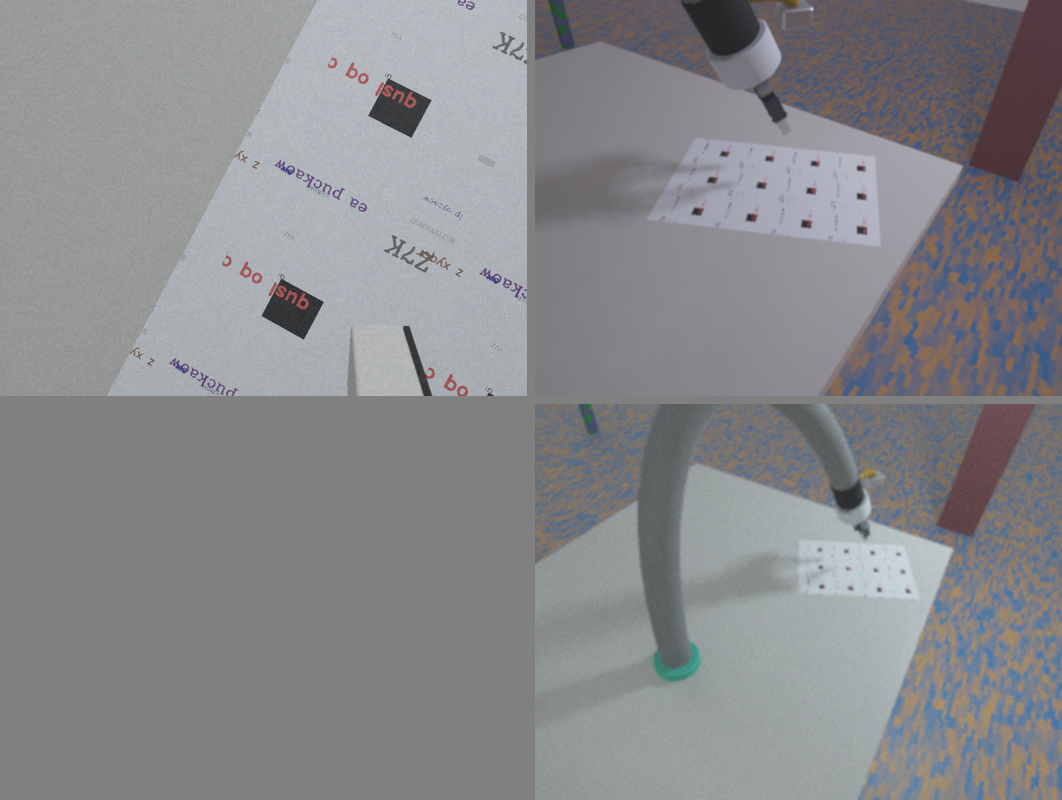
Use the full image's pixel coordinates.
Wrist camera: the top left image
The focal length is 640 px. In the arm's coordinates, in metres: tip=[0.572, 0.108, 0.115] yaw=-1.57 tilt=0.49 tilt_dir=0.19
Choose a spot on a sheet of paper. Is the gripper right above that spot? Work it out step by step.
Sheet of paper: at (406, 208)
Spot straight below the gripper: (425, 303)
Gap right in the image ≈ -0.005 m
Gap up in the image ≈ 0.029 m
Image right, in the arm's axes = (cos(yaw), sin(yaw)) = (cos(-1.57), sin(-1.57)) = (0.001, -1.000)
Image up, in the arm's axes = (-sin(yaw), cos(yaw)) = (1.000, 0.001)
Move = gap right * image right + gap up * image up = -0.005 * (0.001, -1.000) + 0.029 * (1.000, 0.001) = (0.029, 0.005) m
New position = tip + move = (0.572, 0.108) + (0.029, 0.005) = (0.601, 0.113) m
Length of the move = sqrt(0.029^2 + 0.005^2) = 0.029 m
Lined up (within 0.02 m)? 0.029 >= 0.02, so no
